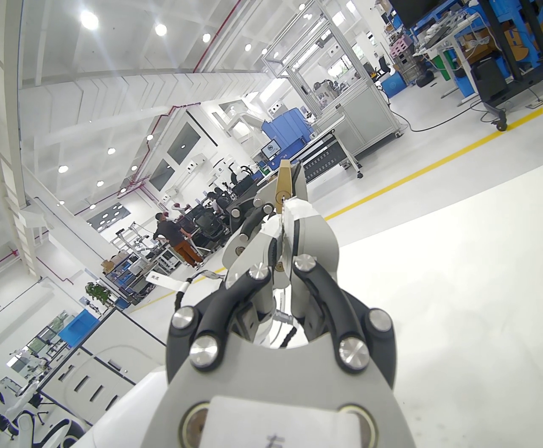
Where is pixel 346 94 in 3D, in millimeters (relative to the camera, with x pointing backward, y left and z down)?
(-2890, -989, -1705)

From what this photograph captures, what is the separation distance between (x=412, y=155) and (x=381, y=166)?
14.65 inches

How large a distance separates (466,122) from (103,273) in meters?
7.573

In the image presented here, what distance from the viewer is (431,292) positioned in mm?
357

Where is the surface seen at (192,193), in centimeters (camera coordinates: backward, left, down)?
(-629.1, 265.4, -61.5)

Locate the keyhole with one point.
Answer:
(282, 196)

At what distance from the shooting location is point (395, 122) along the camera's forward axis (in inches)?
113.03

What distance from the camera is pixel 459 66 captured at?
2234mm

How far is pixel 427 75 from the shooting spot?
408.7 centimetres

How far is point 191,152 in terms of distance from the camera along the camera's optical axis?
6.033 meters

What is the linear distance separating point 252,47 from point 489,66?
575.2 cm

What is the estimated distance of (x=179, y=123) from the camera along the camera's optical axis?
591.2cm

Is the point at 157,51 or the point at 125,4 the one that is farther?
the point at 157,51

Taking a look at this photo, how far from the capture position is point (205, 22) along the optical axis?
399.7cm

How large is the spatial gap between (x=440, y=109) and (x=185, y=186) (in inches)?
246.81

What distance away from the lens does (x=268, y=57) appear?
10.590ft

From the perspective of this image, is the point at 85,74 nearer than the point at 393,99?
Yes

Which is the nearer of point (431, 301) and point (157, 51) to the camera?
point (431, 301)
